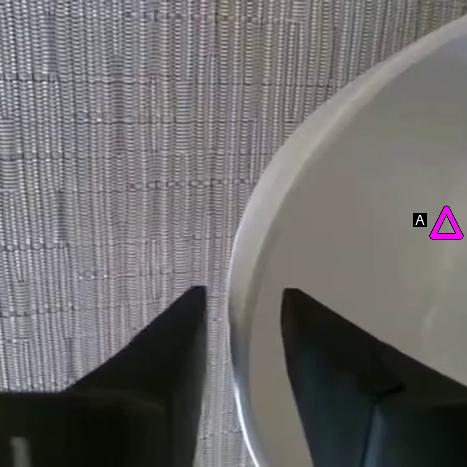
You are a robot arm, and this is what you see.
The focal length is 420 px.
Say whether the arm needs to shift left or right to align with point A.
right
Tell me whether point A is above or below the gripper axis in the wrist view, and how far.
6 mm up
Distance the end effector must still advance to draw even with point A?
approx. 57 mm
